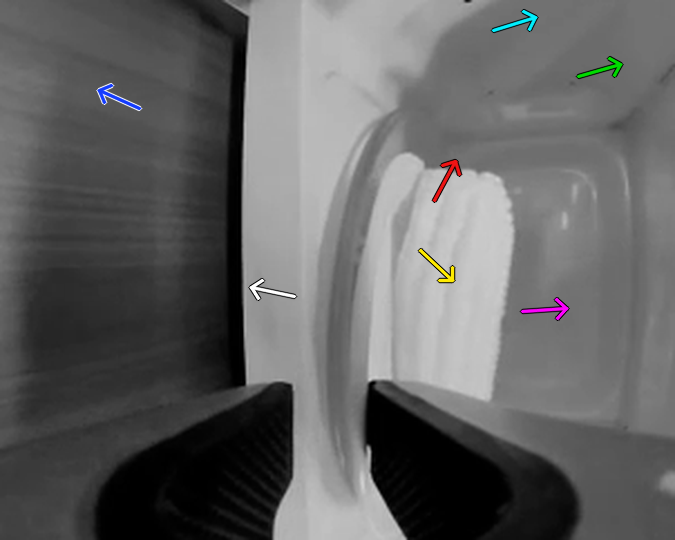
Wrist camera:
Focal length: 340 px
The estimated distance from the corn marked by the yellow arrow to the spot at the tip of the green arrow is 7.4 inches.
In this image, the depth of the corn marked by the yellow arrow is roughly 5.3 inches.
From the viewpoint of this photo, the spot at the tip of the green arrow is 6.0 inches away.
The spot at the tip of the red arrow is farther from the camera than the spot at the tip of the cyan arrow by 8.3 inches.
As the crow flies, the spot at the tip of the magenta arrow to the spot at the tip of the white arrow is 12.9 inches.
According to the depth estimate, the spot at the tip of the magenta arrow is 12.1 inches from the camera.
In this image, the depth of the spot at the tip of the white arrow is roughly 4.4 inches.
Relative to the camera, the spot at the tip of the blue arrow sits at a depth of 3.1 inches.
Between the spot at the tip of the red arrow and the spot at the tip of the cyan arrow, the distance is 8.3 inches.
